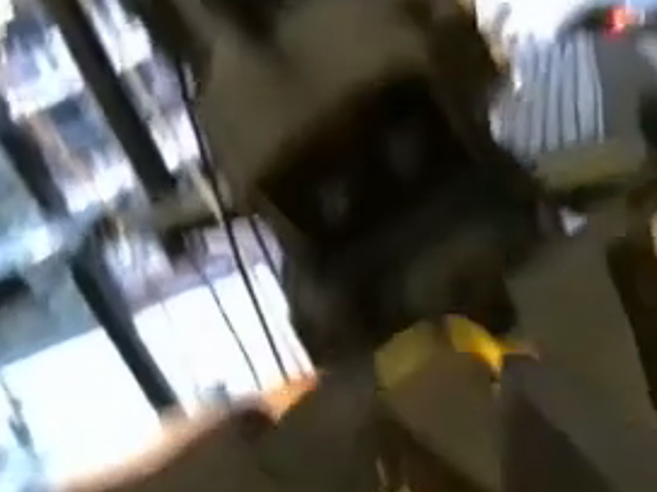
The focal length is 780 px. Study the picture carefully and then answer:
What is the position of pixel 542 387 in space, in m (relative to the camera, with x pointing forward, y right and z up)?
(0.092, 0.026, -0.017)

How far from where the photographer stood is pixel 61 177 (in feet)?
11.417

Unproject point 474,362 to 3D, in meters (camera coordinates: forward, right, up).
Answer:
(0.165, 0.031, -0.025)

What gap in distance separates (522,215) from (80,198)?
3.522m

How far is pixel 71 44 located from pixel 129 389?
2.167 metres

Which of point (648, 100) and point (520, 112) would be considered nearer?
point (648, 100)

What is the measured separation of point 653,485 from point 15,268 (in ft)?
6.737

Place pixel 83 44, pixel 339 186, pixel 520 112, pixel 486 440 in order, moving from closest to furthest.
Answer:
1. pixel 486 440
2. pixel 339 186
3. pixel 520 112
4. pixel 83 44

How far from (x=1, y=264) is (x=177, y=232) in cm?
118.9

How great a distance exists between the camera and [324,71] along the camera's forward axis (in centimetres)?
17.6

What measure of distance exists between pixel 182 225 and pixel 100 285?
1.333 m

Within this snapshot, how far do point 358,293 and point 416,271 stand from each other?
1.8cm

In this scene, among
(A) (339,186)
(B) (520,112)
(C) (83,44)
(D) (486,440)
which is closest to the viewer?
(D) (486,440)

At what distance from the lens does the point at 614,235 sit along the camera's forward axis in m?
0.164

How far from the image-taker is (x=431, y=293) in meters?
0.188

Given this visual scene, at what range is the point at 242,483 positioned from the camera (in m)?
0.070

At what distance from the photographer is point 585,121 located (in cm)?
84.8

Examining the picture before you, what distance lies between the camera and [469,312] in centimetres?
18.5

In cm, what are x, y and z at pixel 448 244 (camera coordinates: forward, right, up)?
(19.0, 2.9, 0.0)

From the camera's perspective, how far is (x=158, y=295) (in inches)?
114.35

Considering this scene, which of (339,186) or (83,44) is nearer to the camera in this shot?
(339,186)

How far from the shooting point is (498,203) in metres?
0.190
